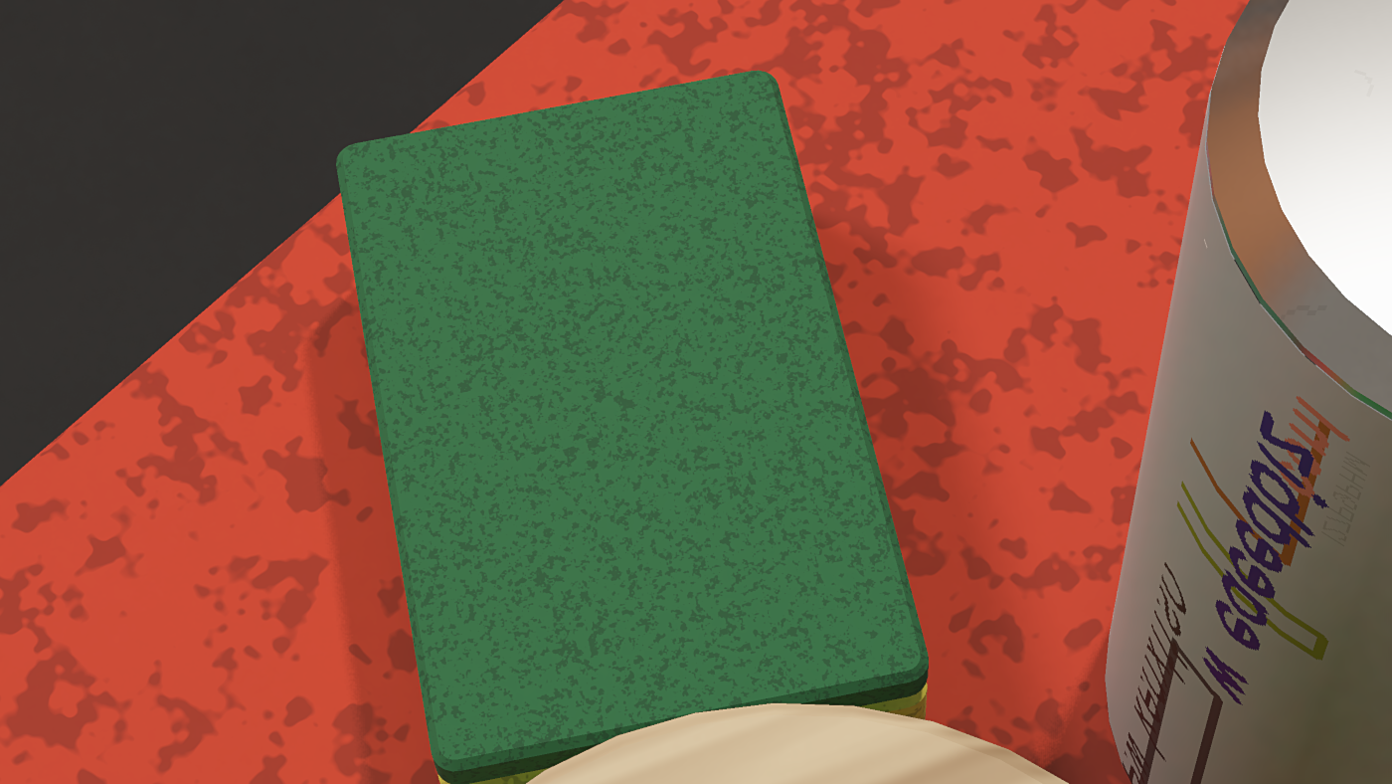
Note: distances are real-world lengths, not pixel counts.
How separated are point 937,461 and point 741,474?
1.66 inches

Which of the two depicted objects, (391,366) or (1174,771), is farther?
(391,366)

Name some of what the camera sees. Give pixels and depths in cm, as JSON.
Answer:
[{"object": "sponge", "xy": [620, 427], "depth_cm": 34.9}]

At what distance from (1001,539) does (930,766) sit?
12.6 centimetres

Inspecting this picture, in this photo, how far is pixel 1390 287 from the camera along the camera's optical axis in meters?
0.245

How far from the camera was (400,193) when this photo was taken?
0.368 meters

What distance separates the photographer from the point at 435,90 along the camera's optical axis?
1412 mm

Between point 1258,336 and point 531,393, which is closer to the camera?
point 1258,336

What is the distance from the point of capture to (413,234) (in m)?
0.364

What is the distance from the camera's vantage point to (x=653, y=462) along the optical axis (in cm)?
34.6

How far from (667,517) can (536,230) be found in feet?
0.146

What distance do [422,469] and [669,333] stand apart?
0.114 feet

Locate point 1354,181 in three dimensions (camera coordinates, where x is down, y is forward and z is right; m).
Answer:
(-0.018, 0.251, 0.057)

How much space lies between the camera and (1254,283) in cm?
25.1

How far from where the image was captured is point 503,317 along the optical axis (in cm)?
35.7

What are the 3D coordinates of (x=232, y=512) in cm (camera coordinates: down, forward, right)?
(1.6, 37.8, -6.1)

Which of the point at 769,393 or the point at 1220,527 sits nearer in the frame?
the point at 1220,527

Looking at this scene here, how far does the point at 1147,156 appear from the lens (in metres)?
0.401
